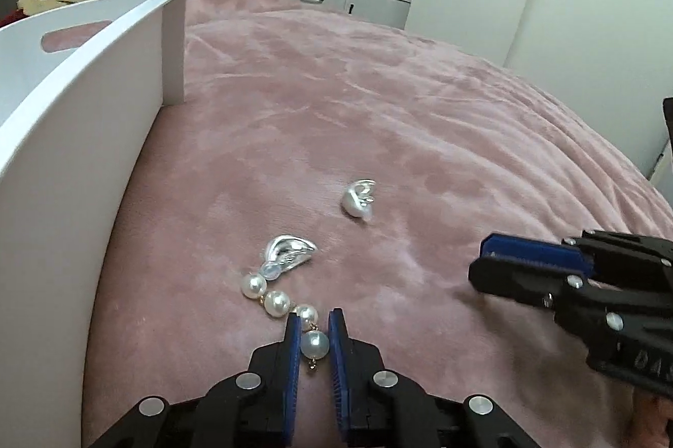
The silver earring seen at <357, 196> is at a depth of 6.9 inches.
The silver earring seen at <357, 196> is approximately 0.7 inches in width.
